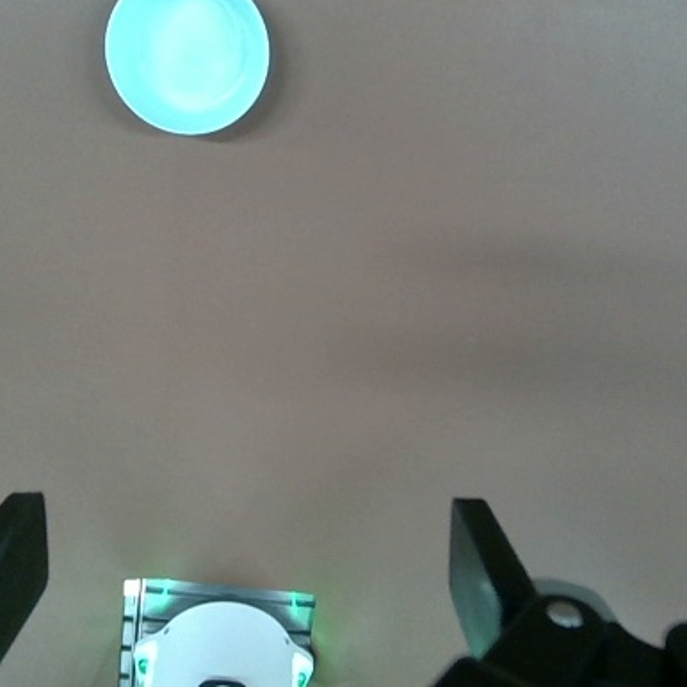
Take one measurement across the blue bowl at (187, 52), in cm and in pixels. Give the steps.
True span ~ 12.3 cm
Edge pixels: (104, 50), (269, 50)
Apparent span = 269 - 104 = 165 px
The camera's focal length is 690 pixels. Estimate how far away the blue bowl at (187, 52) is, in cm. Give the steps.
Depth = focal length * true span / apparent span = 690 * 12.3 / 165 = 51.4 cm
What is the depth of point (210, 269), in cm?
58.8
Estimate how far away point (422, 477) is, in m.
0.645
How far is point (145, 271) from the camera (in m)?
0.588
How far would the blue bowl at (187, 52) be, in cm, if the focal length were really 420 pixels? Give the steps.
Depth = focal length * true span / apparent span = 420 * 12.3 / 165 = 31.3 cm
